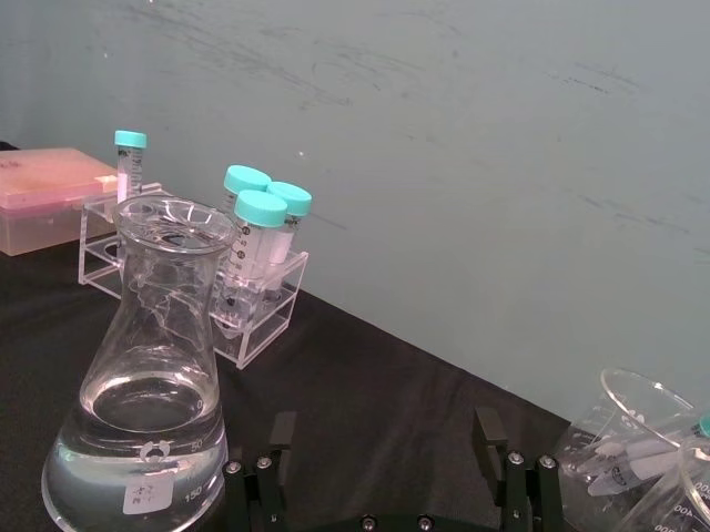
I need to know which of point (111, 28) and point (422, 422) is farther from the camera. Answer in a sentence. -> Given point (111, 28) and point (422, 422), the farther one from the lens is point (111, 28).
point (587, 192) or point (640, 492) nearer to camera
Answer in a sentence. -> Depth-wise, of point (587, 192) and point (640, 492), the nearer is point (640, 492).
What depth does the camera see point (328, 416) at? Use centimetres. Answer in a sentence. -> The image puts point (328, 416) at a depth of 31.9 cm.
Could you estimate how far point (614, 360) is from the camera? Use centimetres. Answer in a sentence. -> In this image, the depth of point (614, 360) is roughly 64.0 cm.
